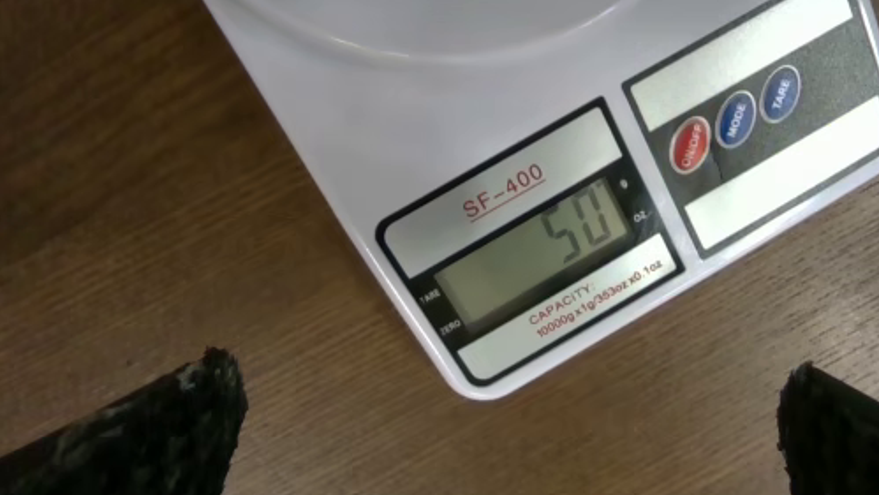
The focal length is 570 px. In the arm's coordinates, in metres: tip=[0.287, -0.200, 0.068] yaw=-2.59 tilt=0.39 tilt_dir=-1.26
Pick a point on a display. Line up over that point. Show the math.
Display: pixel (578, 228)
Spot straight below the gripper: (497, 300)
Offset right in the image ≈ 0.021 m
Offset up in the image ≈ 0.020 m
Image right, in the arm's axes = (cos(yaw), sin(yaw)) = (cos(-2.59), sin(-2.59)) = (-0.852, -0.524)
Image up, in the arm's axes = (-sin(yaw), cos(yaw)) = (0.524, -0.852)
Move = offset right × image right + offset up × image up = 0.021 × (-0.852, -0.524) + 0.020 × (0.524, -0.852) = (-0.007, -0.028) m
Goal = tip + move = (0.287, -0.200) + (-0.007, -0.028) = (0.280, -0.228) m
Distance to move = √((-0.007)² + (-0.028)²) = 0.029 m
Lined up before the move (within 0.02 m)? 0.029 ≥ 0.02, so no
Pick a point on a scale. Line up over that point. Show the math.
Scale: pixel (578, 111)
Spot straight below the gripper: (497, 300)
Offset right in the image ≈ 0.019 m
Offset up in the image ≈ 0.050 m
Image right, in the arm's axes = (cos(yaw), sin(yaw)) = (cos(-2.59), sin(-2.59)) = (-0.852, -0.524)
Image up, in the arm's axes = (-sin(yaw), cos(yaw)) = (0.524, -0.852)
Move = offset right × image right + offset up × image up = 0.019 × (-0.852, -0.524) + 0.050 × (0.524, -0.852) = (0.010, -0.053) m
Goal = tip + move = (0.287, -0.200) + (0.010, -0.053) = (0.297, -0.253) m
Distance to move = √(0.010² + (-0.053)²) = 0.054 m
Lined up before the move (within 0.02 m)? 0.054 ≥ 0.02, so no
